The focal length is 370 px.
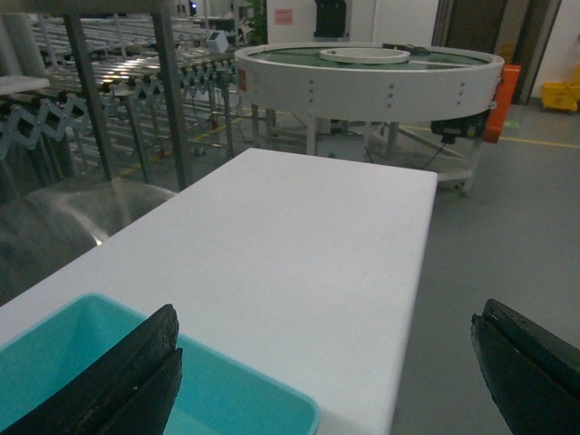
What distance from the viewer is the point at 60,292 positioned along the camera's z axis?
483mm

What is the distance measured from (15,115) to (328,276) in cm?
138.6

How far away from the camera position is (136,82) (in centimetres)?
176.8

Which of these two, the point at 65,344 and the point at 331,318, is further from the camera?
the point at 331,318

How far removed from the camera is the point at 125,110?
67.35 inches

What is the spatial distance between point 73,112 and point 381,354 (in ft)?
5.432

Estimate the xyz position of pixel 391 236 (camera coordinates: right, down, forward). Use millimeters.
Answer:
(155, 16, 607)

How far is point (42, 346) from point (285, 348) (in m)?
0.224

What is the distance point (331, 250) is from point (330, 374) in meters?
0.228

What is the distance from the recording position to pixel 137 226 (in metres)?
0.632

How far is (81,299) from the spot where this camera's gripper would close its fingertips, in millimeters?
300

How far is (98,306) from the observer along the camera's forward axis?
1.077ft

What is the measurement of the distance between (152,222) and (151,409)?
60.2 cm

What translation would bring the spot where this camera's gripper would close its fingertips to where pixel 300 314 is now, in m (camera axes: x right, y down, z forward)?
(-0.006, 0.084, 0.349)

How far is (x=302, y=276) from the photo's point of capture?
0.513m

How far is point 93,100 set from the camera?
128.5 cm

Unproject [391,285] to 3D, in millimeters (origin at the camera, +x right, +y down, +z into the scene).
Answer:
(126, 80, 495)

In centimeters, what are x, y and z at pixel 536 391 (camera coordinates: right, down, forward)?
(5.3, 3.7, 8.1)

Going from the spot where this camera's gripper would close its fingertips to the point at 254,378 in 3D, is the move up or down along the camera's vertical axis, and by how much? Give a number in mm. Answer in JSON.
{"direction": "down", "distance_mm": 83}

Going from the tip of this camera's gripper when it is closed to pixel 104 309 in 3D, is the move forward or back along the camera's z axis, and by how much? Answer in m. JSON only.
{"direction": "forward", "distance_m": 0.226}

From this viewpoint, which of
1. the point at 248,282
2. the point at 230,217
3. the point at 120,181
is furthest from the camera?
the point at 120,181

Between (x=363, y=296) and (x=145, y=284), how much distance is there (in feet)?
0.963

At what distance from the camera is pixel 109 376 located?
0.072 metres

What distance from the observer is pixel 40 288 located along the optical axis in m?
0.489

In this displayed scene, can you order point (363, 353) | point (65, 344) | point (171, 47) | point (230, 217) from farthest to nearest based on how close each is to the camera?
point (171, 47), point (230, 217), point (363, 353), point (65, 344)

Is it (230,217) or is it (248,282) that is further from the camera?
(230,217)

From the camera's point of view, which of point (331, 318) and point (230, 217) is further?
point (230, 217)
